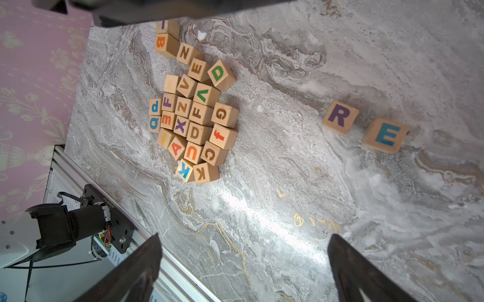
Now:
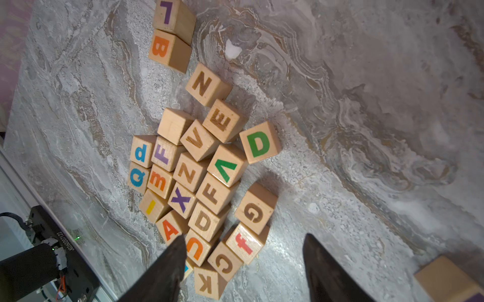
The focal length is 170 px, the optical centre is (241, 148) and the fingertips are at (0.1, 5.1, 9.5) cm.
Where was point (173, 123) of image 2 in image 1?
[172, 81]
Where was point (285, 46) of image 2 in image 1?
[228, 23]
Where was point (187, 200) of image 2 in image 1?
[184, 123]
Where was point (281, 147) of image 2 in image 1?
[235, 78]
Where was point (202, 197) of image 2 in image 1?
[192, 117]
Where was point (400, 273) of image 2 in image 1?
[314, 128]
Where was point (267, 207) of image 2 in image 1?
[228, 107]
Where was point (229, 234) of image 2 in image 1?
[210, 133]
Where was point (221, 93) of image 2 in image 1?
[196, 56]
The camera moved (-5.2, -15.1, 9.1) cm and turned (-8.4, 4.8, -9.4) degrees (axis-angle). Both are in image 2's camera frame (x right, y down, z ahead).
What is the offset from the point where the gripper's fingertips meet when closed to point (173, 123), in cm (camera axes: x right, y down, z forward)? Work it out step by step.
In image 1: (172, 81)
Lens distortion: small
With the camera's turn undone = (172, 81) rotated by (8.4, -4.8, 9.4) degrees = (164, 34)
Shift in y = 34 - 123 = -89 px
Pixels from centre = 34 - 148 = -114 px
Depth = (focal length * move down - pixels from centre * move ahead) / shift = (170 * (-15.1) - (-114) * 9.1) / (-89) = (-2567 - (-1037.4)) / (-89) = -1529.6 / (-89) = 17.2 cm
Right of the camera = (x - centre x) * depth / focal length = (173 - 241) * 17.2 / 170 = -6.9 cm
Down from the camera = (y - centre y) * depth / focal length = (123 - 148) * 17.2 / 170 = -2.5 cm
From the fingertips = (right, down, depth) - fingertips = (-6.9, -2.5, 17.2) - (0.1, 5.1, 9.5) = (-7.0, -7.6, 7.7) cm
Would the fingertips close on that exact spot? no
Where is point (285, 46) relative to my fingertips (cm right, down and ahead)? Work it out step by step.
In image 1: (228, 23)
Lens distortion: small, but non-square pixels can throw off triangulation
Depth by eye: about 16.8 cm
Right of the camera: about 4.4 cm
Down from the camera: about -9.4 cm
From the fingertips = (right, down, depth) - fingertips = (4.4, -9.4, 16.8) - (0.1, 5.1, 9.5) = (4.3, -14.5, 7.3) cm
Would the fingertips close on that exact spot? no
